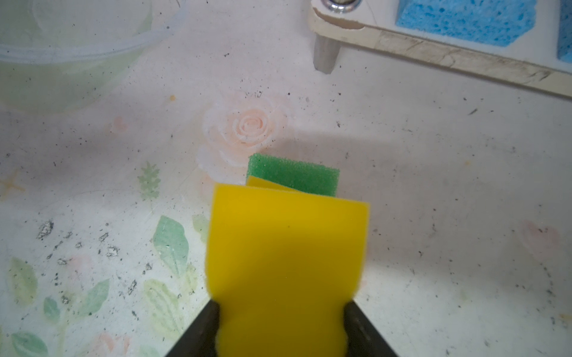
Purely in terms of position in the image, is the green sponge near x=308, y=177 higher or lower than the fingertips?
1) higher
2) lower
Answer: 1
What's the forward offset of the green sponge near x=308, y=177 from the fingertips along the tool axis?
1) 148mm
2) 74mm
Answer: 2
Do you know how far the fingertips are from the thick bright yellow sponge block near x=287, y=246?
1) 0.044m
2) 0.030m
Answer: 2
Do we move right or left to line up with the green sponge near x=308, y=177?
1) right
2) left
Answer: 1
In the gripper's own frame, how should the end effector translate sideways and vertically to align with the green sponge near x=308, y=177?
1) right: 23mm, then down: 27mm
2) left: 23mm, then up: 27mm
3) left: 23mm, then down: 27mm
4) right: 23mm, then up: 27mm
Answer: 4
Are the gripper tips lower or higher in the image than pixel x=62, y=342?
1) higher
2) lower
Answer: 1
